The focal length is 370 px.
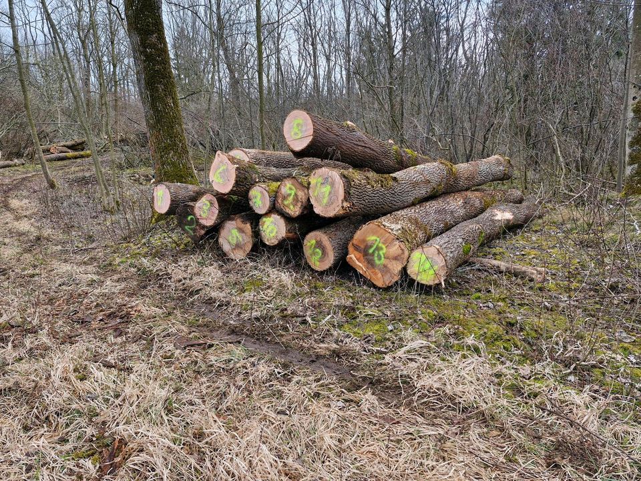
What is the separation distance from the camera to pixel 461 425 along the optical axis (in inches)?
84.8

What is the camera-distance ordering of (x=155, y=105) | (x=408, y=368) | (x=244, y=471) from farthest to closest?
(x=155, y=105) → (x=408, y=368) → (x=244, y=471)

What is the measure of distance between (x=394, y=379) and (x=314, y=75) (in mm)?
12798

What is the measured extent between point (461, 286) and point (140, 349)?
3.15 meters

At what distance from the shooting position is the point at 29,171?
1432 centimetres

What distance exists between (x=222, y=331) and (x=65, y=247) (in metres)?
4.20

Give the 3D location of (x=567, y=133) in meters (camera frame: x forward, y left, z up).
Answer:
(8.09, -5.46, 2.37)

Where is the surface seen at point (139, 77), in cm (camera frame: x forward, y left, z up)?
(588, 291, 261)

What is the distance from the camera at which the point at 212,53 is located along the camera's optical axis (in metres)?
8.74

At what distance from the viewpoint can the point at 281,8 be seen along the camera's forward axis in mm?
11953

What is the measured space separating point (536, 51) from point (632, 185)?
345 centimetres

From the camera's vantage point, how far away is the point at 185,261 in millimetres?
4699

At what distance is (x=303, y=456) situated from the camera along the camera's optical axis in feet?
6.35

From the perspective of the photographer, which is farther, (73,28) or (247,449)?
(73,28)

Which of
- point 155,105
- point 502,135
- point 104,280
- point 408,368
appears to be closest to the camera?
point 408,368

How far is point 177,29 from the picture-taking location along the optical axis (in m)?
18.3

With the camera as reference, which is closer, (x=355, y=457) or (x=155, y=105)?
(x=355, y=457)

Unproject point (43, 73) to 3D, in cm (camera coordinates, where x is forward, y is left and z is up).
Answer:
(1759, 1329, 803)

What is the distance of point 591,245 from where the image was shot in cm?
455

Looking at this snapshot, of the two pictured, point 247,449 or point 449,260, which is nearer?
point 247,449

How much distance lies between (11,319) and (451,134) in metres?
8.97

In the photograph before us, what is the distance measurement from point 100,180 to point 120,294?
5.17 meters

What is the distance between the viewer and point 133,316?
3508 millimetres
